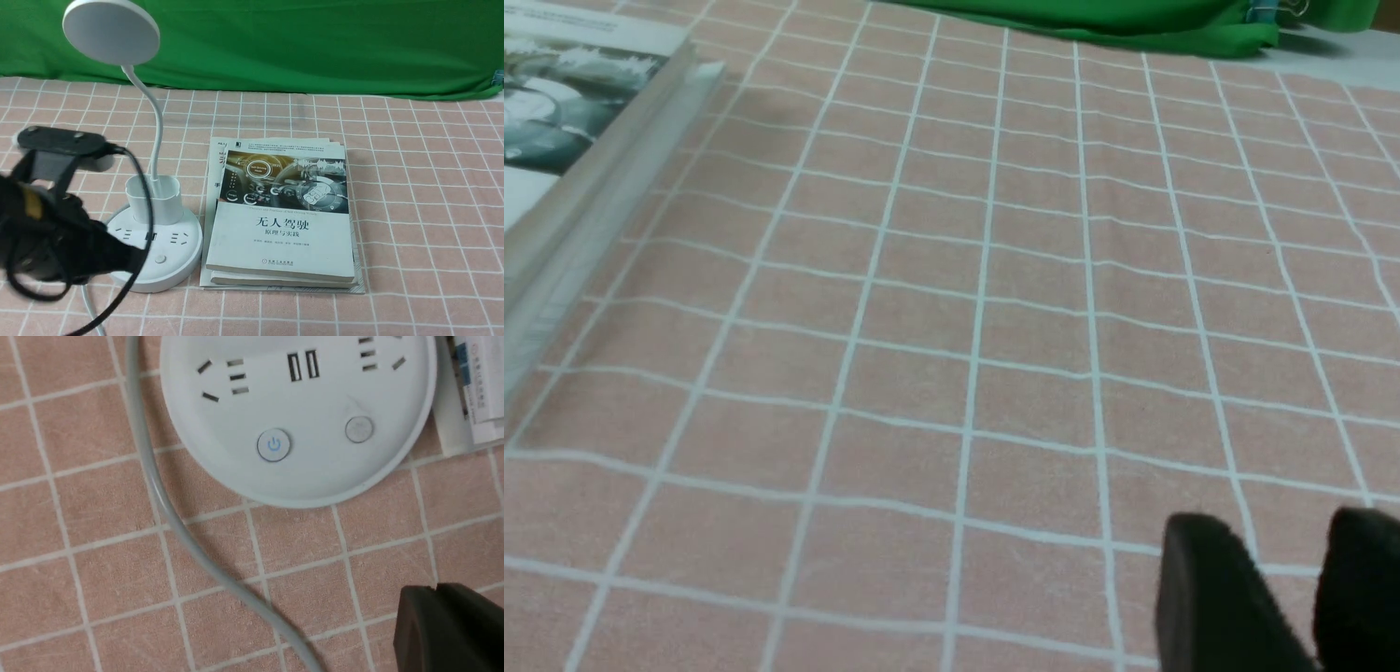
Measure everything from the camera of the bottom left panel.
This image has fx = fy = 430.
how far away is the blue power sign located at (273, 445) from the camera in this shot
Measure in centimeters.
21.9 cm
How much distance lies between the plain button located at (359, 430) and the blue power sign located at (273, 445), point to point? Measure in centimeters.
4.6 cm
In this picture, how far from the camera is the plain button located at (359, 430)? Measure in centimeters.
22.5 cm
